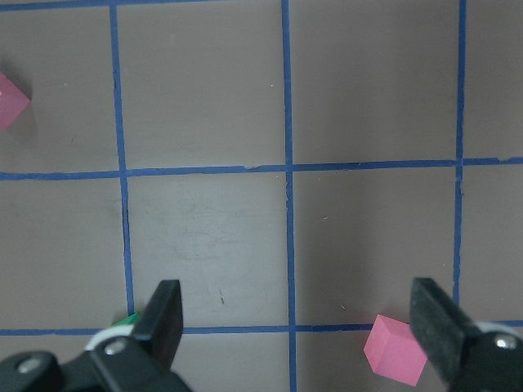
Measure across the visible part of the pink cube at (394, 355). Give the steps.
True span ≈ 7.9 cm
Opposite edges: (387, 376), (406, 323)
Apparent span = √((406 - 387)² + (376 - 323)²) = 56 px
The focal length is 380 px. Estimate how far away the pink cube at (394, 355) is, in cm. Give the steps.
Depth = focal length · true span / apparent span = 380 · 7.9 / 56 = 53.6 cm
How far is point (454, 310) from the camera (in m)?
0.116
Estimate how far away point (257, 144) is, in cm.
53.8
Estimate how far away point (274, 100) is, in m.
0.532
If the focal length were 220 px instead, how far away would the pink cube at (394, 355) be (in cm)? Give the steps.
Depth = focal length · true span / apparent span = 220 · 7.9 / 56 = 31.0 cm
